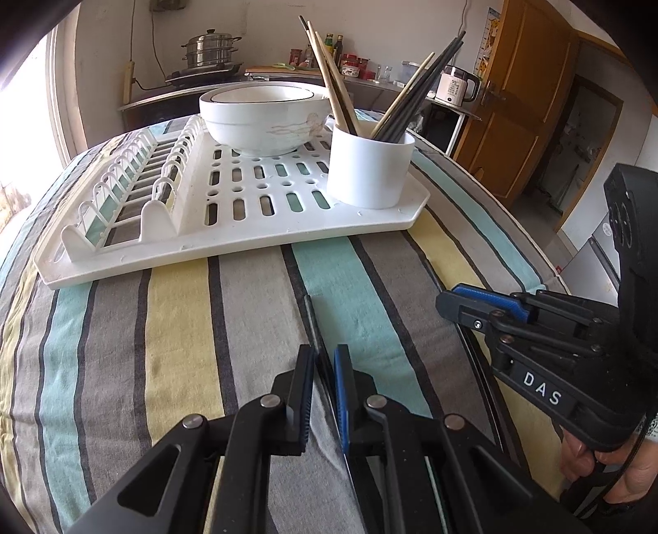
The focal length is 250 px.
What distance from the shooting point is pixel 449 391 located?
12.7 centimetres

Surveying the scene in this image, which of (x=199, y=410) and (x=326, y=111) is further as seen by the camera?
(x=326, y=111)

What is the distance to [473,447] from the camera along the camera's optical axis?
53 millimetres

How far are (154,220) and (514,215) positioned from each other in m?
2.629

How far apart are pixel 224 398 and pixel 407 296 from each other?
0.422 ft

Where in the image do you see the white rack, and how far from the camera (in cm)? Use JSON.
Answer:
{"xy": [247, 236], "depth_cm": 16.1}

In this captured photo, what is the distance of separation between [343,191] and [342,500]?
20.8 cm

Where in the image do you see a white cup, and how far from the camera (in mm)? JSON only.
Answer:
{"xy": [370, 173], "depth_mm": 174}

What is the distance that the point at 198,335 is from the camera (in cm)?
12.7

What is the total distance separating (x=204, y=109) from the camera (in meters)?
0.185

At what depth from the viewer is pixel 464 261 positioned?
199mm

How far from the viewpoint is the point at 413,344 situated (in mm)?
143

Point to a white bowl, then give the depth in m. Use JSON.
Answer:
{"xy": [263, 119], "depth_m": 0.188}

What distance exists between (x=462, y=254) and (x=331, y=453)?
193mm

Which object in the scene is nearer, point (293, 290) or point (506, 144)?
point (293, 290)

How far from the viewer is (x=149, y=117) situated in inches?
32.90

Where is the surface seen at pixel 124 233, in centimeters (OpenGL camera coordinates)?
(-16.9, 4.5, -15.8)

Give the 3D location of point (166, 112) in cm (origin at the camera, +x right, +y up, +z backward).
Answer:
(-81.5, 89.1, -85.9)

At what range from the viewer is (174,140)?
0.903 feet

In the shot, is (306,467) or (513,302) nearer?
(306,467)

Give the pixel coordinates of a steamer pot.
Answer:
(212, 51)
